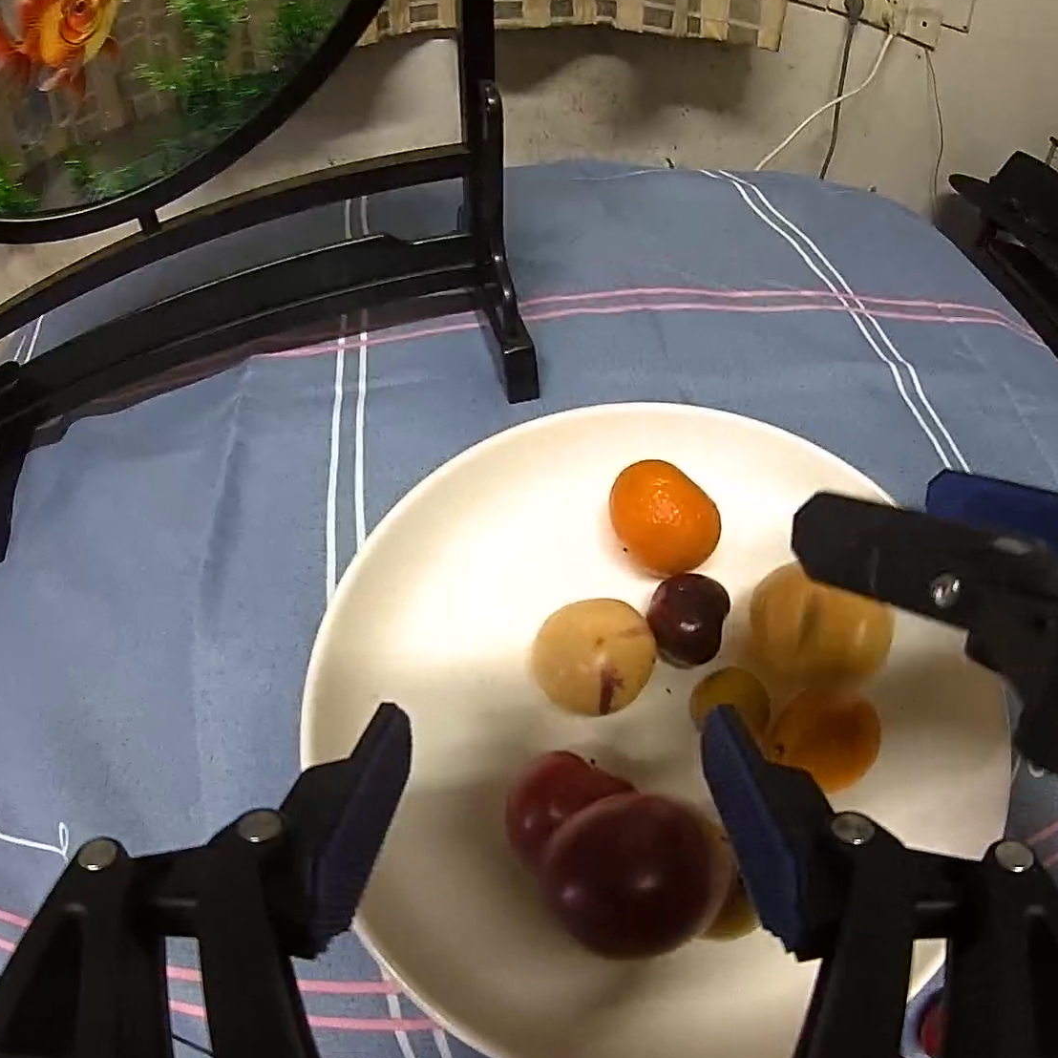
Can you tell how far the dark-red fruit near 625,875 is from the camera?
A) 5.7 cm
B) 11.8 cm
B)
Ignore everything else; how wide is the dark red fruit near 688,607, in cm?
2.7 cm
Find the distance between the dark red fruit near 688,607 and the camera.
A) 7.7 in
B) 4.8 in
A)
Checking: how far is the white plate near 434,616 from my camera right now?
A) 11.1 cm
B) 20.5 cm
B)
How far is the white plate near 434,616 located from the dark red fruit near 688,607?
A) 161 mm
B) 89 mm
B)
